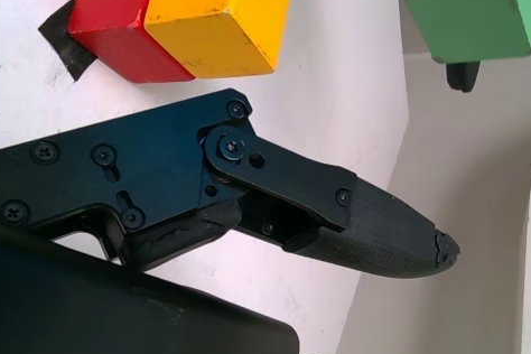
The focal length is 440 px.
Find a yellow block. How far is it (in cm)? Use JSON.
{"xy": [219, 7], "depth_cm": 17.6}
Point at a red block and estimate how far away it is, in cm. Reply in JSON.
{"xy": [106, 21], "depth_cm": 20.3}
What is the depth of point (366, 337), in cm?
87.8
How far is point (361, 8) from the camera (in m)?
0.642
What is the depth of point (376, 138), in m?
0.797
